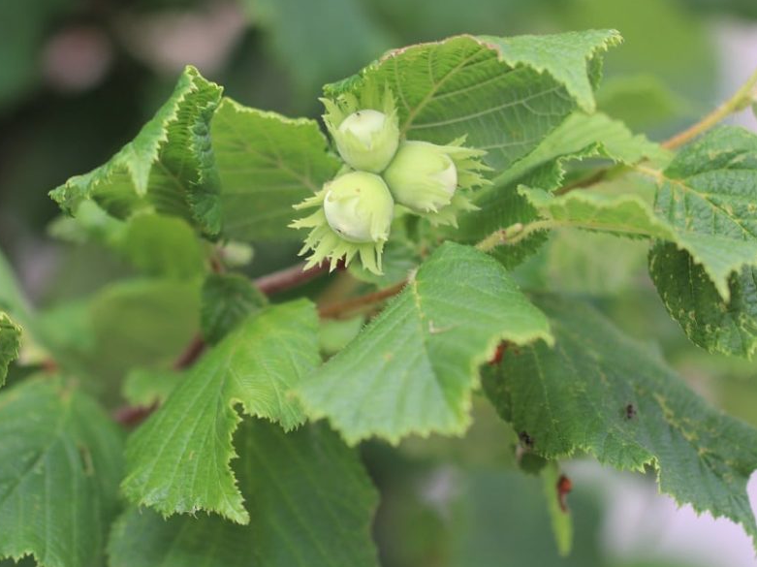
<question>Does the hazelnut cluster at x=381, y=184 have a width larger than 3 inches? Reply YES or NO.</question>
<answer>NO</answer>
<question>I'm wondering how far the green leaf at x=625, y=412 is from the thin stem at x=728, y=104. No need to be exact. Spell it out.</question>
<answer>Three inches</answer>
